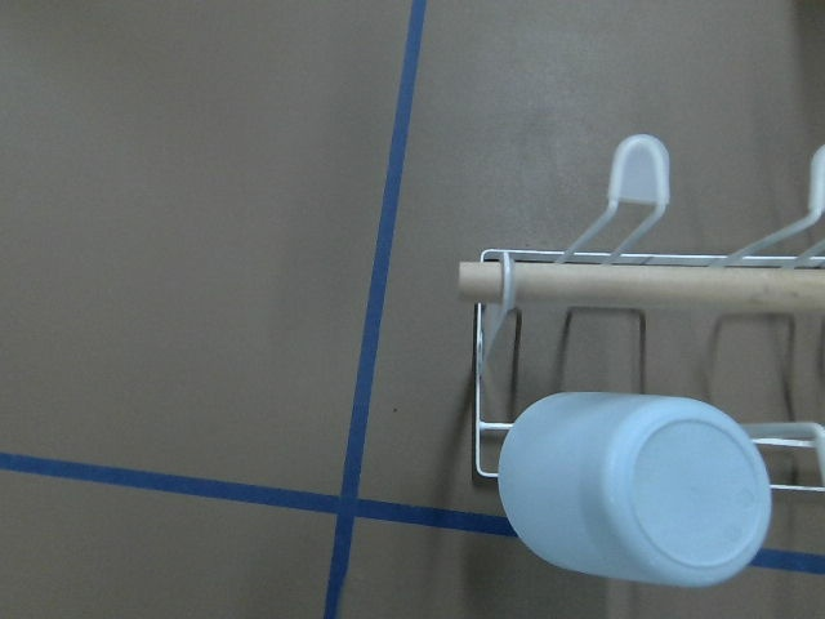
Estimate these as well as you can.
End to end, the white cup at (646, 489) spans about 3.8 inches.
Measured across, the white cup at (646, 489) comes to 2.3 inches.
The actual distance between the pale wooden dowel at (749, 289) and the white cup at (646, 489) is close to 2.7 inches.
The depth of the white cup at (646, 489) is 7.2 inches.
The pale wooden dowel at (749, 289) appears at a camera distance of 7.1 inches.
